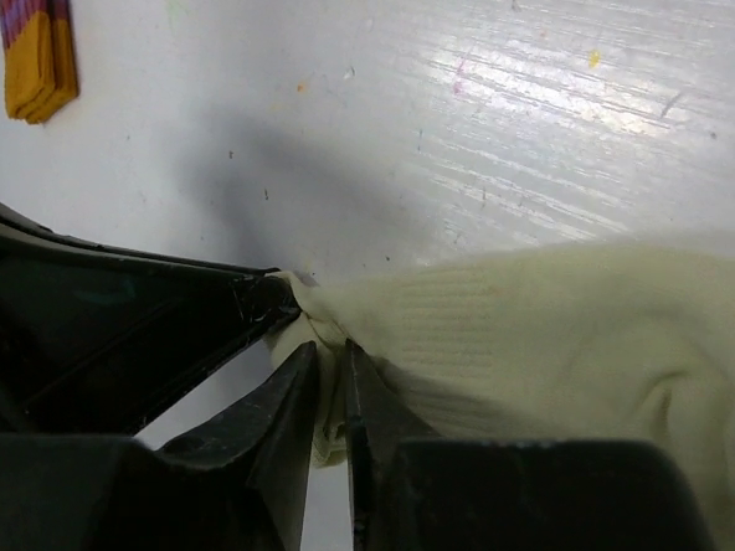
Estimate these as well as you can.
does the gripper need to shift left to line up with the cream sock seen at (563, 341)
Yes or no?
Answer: No.
